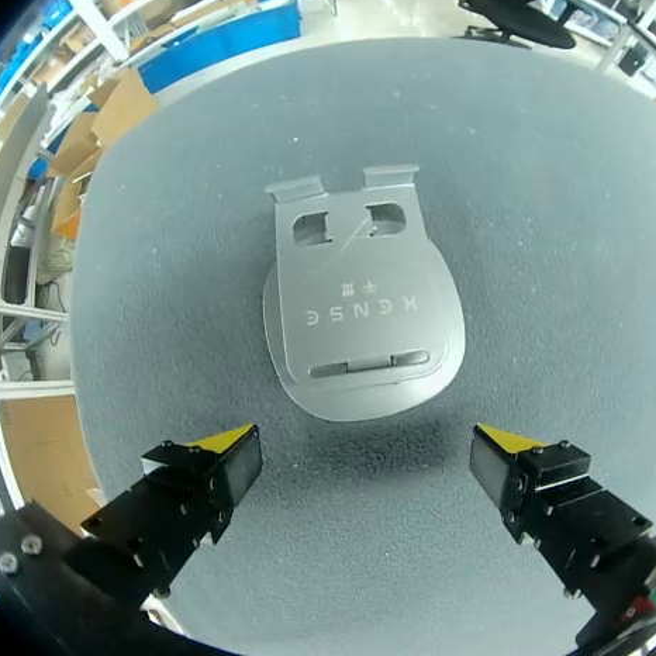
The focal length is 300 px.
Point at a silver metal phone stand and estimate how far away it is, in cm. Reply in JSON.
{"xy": [359, 311], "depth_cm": 10.7}
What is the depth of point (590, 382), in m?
0.124
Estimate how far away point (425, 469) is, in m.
0.121
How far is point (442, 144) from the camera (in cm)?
13.8
